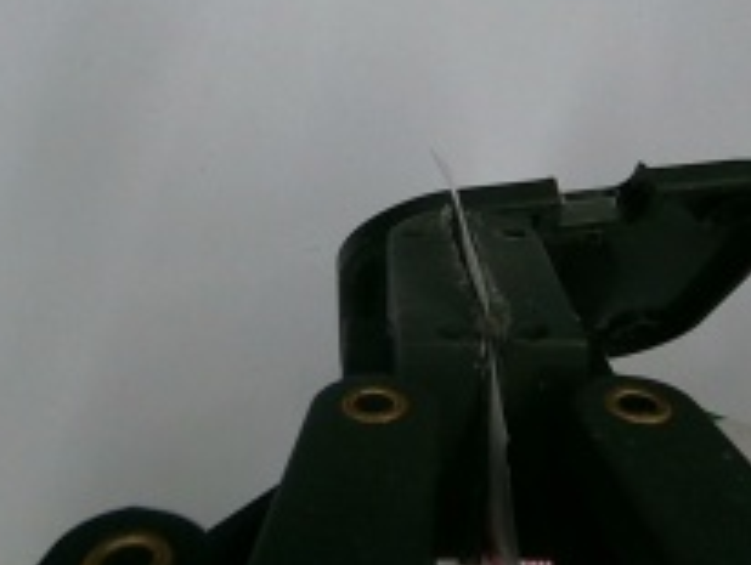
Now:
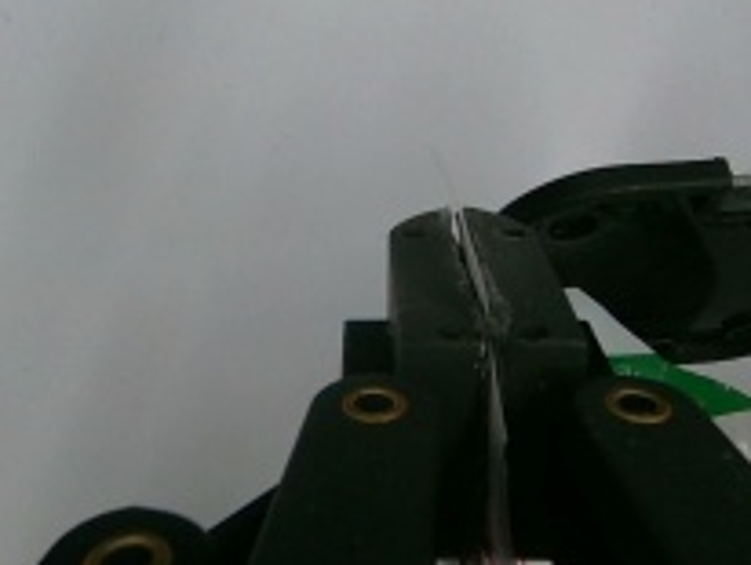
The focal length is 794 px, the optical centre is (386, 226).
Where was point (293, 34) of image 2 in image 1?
[217, 58]
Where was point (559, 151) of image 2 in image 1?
[482, 161]
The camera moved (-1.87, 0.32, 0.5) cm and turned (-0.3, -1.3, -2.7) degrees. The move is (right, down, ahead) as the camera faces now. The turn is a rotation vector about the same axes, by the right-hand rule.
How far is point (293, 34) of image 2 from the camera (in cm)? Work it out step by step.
Same point in image 1: (217, 58)
Lens distortion: small
With the camera's turn undone = (217, 58) rotated by (0.3, 1.3, 2.7) degrees = (244, 47)
Parallax in x = 244 − 293 = -49 px
Pixels from centre = 244 − 386 = -142 px
Depth = (focal length × move right − pixels from centre × move ahead) / parallax = (794 × (-1.87) − (-142) × 0.5) / (-49) = (-1484.78 − (-71)) / (-49) = -1413.78 / (-49) = 28.9 cm
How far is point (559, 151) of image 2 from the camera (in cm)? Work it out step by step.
Same point in image 1: (482, 161)
Lens distortion: small
With the camera's turn undone = (482, 161) rotated by (0.3, 1.3, 2.7) degrees = (503, 162)
Parallax in x = 503 − 559 = -56 px
Pixels from centre = 503 − 386 = 117 px
Depth = (focal length × move right − pixels from centre × move ahead) / parallax = (794 × (-1.87) − 117 × 0.5) / (-56) = (-1484.78 − 58.5) / (-56) = -1543.28 / (-56) = 27.6 cm
